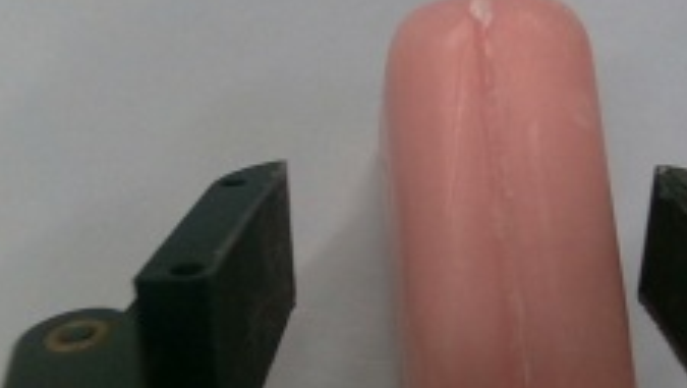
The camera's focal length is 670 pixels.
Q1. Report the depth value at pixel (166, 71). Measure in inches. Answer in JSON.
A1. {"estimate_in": 5.7}

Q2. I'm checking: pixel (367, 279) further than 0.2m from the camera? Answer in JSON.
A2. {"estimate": false}

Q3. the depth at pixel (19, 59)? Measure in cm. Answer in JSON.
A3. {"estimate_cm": 14.7}

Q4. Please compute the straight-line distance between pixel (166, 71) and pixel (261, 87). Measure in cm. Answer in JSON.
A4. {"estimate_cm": 2.0}

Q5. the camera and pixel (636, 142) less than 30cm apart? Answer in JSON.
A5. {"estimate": true}

